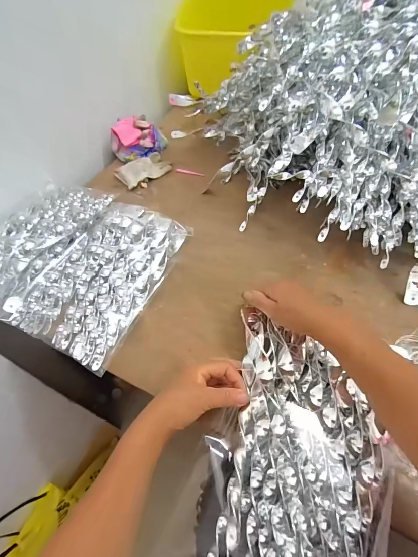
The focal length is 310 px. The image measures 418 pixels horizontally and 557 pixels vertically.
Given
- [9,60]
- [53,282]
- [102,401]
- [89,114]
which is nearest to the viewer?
[53,282]

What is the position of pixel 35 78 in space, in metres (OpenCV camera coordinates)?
(-0.371, -0.427, 0.657)

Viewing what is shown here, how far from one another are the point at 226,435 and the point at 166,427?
0.277ft

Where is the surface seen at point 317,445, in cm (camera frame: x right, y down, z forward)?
(12.0, 18.6, 34.1)

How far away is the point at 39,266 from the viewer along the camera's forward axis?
1.799 ft

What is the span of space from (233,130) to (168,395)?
2.030ft

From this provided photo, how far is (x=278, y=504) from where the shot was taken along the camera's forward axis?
1.056ft

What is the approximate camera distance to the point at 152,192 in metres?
0.722

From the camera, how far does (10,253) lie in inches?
19.75

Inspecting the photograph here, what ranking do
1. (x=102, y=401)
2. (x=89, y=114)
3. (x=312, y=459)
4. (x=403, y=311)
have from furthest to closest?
(x=102, y=401), (x=89, y=114), (x=403, y=311), (x=312, y=459)

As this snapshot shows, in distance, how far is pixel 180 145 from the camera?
82.7 centimetres

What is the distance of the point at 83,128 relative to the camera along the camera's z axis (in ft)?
2.535

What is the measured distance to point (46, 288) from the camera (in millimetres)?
533

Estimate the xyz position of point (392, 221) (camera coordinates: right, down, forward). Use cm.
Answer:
(27.7, -8.6, 46.4)

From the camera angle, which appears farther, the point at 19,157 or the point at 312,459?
the point at 19,157

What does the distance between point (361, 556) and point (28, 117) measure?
891 mm

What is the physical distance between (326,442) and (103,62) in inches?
36.69

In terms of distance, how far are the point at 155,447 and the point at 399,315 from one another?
39.7 cm

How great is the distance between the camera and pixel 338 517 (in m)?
0.306

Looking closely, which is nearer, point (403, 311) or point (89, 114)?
point (403, 311)

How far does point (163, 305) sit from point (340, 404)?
0.292 meters

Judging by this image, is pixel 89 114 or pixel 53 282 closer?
pixel 53 282

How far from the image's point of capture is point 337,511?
12.16 inches
